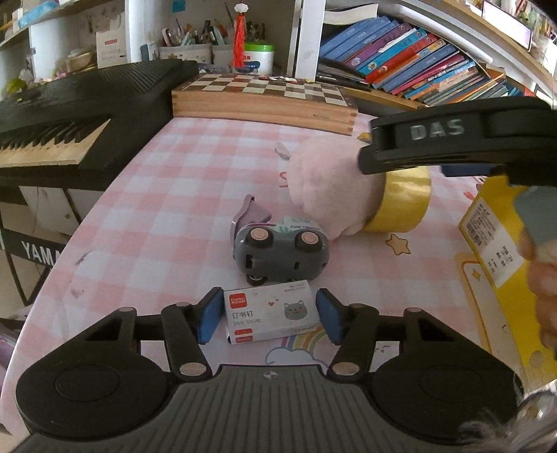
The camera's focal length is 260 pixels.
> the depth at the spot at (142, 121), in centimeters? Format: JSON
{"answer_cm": 30.4}
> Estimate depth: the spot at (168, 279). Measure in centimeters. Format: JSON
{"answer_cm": 17.2}
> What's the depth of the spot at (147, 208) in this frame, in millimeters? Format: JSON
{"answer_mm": 220}
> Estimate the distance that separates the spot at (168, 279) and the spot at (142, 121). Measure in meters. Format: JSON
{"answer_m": 0.248}
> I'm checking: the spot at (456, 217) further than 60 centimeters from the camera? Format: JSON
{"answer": false}
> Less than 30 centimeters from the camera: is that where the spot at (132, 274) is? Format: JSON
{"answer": true}
